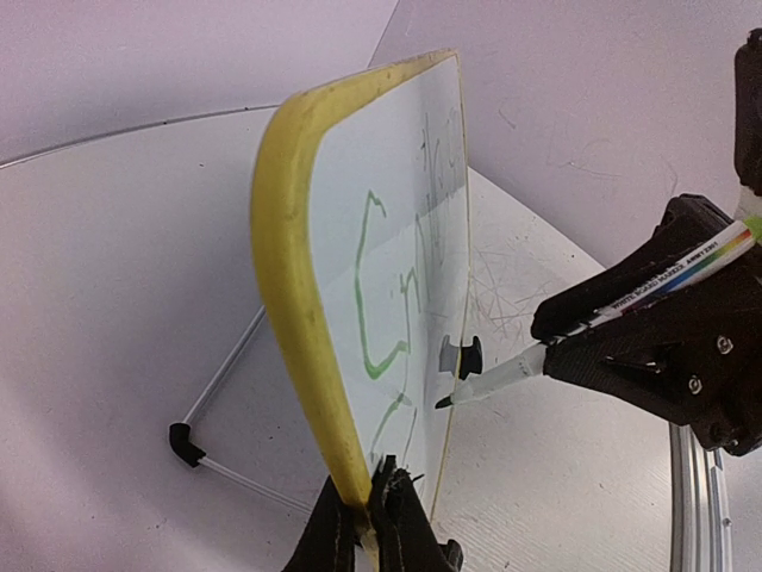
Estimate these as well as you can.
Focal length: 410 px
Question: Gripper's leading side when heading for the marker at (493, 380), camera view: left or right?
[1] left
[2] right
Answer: 2

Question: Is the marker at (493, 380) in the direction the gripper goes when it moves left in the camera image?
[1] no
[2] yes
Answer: 1

